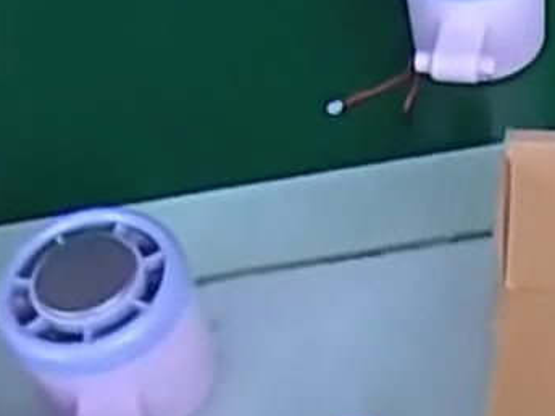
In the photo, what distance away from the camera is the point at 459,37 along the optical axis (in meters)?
0.46

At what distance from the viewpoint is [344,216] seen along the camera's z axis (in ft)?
1.40

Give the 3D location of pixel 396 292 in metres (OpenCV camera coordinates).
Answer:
(0.040, 0.029, 0.409)

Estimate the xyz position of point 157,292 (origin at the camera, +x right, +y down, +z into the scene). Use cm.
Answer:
(-3.4, 2.5, 36.4)

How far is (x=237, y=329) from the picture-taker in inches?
15.85

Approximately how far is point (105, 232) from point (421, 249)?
107 mm

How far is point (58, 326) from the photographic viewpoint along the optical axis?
36.7 centimetres

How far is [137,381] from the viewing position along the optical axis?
1.195ft

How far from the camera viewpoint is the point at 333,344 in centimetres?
40.1

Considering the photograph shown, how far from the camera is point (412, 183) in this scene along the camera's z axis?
429mm

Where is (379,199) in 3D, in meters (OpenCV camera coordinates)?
(0.036, -0.003, 0.428)

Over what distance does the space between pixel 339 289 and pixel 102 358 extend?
89mm

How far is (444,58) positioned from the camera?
458mm

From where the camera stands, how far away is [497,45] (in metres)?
0.46
